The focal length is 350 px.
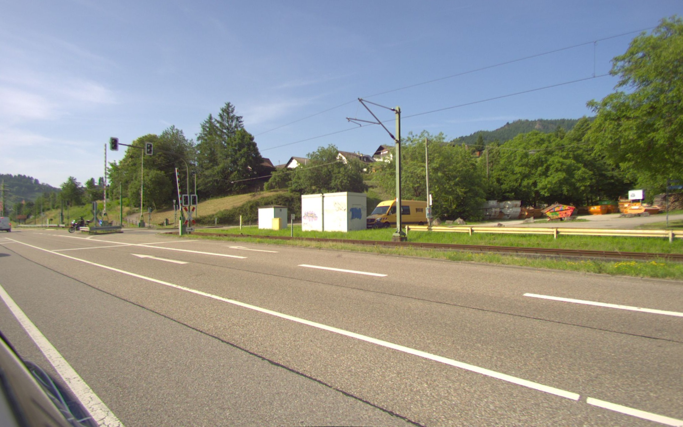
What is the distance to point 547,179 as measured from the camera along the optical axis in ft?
185

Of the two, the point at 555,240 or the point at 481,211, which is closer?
the point at 555,240

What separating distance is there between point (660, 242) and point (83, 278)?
1999cm

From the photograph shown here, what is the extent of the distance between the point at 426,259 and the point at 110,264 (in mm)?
10598

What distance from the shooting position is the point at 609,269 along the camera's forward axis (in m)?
8.33

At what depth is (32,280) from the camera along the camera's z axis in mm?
9130

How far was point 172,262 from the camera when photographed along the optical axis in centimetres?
1229

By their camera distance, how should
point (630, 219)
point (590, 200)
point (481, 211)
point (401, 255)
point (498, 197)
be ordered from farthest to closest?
point (590, 200) → point (498, 197) → point (481, 211) → point (630, 219) → point (401, 255)

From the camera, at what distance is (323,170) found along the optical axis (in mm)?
70227

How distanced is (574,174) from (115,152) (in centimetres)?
6136

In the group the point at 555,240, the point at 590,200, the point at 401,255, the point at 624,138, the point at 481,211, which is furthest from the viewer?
the point at 590,200

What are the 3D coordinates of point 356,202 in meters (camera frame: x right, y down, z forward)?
(1.61, -0.73, 27.66)

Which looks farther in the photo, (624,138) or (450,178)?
(450,178)

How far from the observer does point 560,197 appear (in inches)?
2450

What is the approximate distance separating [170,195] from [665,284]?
7851 cm

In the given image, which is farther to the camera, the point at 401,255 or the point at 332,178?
the point at 332,178

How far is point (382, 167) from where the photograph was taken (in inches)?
1957

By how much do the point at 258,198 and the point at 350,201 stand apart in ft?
150

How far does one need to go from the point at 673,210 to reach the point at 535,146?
22.4m

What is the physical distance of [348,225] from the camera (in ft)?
87.9

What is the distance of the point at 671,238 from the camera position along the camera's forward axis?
14372 mm

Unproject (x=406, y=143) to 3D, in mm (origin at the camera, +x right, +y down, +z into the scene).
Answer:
(9822, -9350, 49572)

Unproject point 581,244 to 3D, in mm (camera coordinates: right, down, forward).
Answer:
(10580, 1375, 15302)
